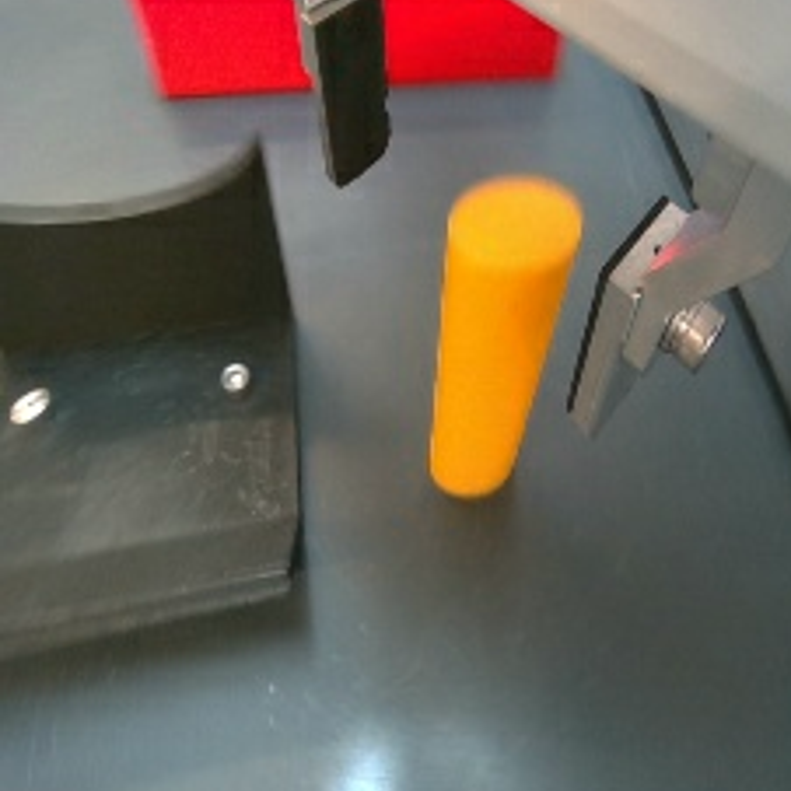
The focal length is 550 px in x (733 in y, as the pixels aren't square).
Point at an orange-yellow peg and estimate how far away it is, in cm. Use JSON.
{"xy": [512, 243], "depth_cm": 13.3}
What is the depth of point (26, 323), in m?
0.210
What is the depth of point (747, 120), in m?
0.064
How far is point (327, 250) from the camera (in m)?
0.262
